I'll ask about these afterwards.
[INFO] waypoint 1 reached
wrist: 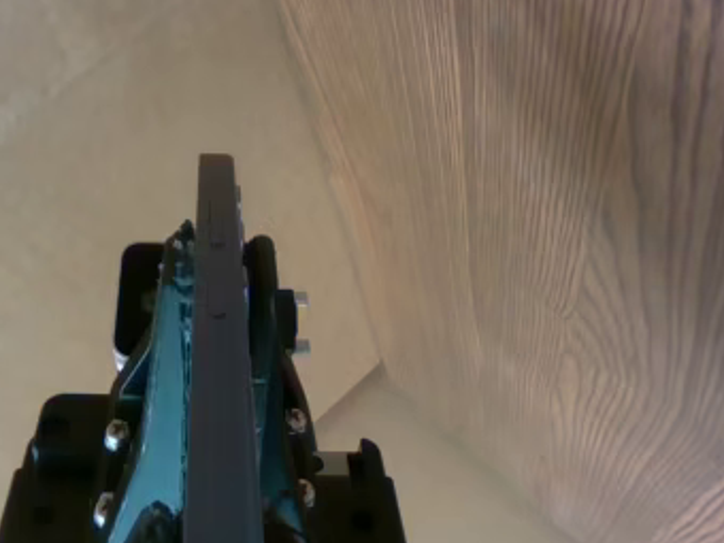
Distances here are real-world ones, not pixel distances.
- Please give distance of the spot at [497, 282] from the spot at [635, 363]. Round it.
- 0.11 m
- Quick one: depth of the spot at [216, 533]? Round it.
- 0.07 m
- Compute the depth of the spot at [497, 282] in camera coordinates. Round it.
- 0.54 m
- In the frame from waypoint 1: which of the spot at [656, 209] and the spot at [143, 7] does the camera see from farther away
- the spot at [143, 7]
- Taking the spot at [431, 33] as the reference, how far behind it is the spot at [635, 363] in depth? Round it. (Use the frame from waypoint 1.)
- 0.09 m
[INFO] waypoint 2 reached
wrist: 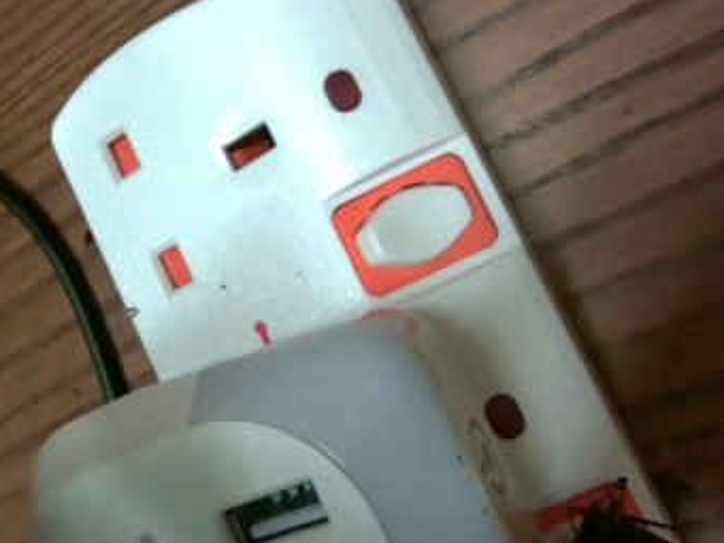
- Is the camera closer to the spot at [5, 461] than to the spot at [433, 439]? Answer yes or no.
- no
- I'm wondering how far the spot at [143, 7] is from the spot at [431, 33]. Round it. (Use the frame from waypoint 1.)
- 0.17 m
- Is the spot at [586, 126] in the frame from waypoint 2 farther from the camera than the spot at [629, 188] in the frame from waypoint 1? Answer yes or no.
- no
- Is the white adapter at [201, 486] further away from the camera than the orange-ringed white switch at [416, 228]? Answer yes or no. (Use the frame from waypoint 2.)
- no
